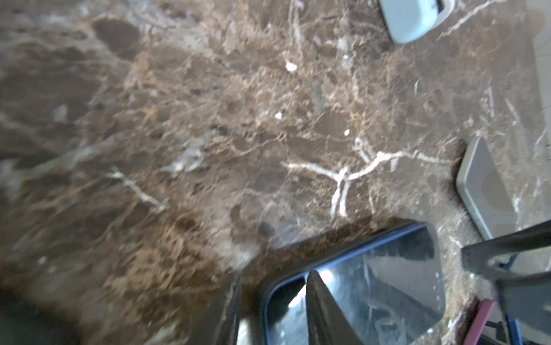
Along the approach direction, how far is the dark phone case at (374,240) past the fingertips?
roughly 3.0 cm
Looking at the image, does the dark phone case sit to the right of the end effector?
yes
